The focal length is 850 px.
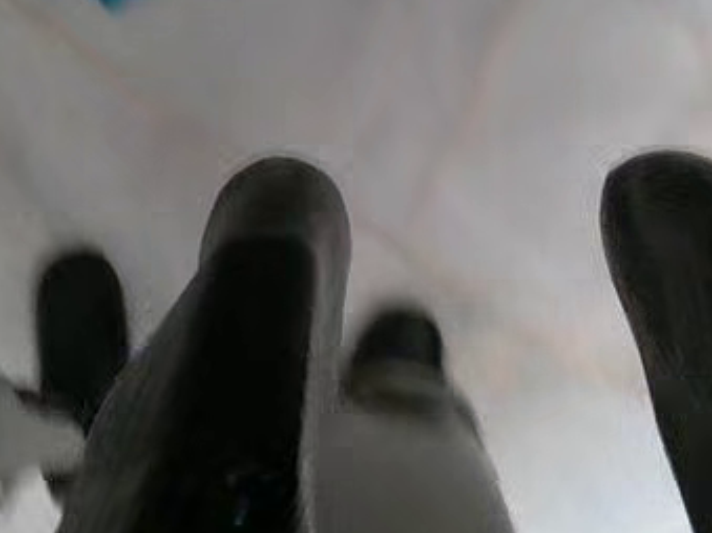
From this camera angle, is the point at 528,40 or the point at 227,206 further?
the point at 528,40

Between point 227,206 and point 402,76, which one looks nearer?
point 227,206

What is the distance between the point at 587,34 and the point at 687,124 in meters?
0.101

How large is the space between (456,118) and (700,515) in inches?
22.55

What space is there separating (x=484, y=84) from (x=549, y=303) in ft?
0.564

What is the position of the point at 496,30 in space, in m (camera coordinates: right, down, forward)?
(0.107, -0.180, 0.627)

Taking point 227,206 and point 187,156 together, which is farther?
point 187,156

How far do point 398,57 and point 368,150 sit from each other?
0.246ft

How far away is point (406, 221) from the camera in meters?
0.643

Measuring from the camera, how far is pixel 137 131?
0.648m

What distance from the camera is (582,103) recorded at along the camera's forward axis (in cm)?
62.6

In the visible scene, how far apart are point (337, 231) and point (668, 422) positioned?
0.041m

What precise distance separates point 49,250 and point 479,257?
335 mm

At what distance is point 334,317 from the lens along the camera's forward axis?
0.297 ft

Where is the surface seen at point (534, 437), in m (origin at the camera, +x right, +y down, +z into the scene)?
(0.133, 0.127, 0.646)

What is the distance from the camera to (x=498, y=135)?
63.3 centimetres

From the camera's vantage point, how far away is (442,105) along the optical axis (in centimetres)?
63.5

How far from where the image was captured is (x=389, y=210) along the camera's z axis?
25.32 inches

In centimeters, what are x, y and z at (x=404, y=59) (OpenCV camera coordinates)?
(3.6, -15.9, 63.5)

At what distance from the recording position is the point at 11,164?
2.149 feet

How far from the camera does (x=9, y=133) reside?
0.653m
